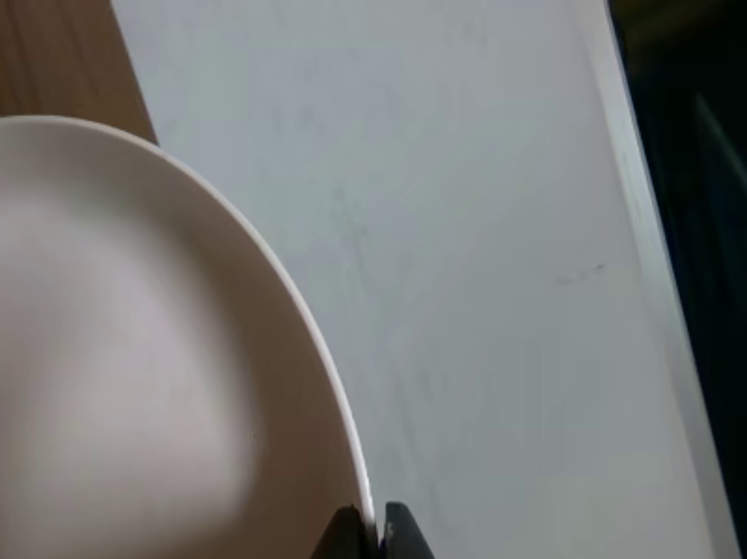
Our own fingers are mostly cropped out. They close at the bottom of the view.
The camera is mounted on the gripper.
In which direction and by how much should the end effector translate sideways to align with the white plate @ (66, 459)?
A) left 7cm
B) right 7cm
A

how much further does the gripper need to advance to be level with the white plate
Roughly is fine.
4cm.

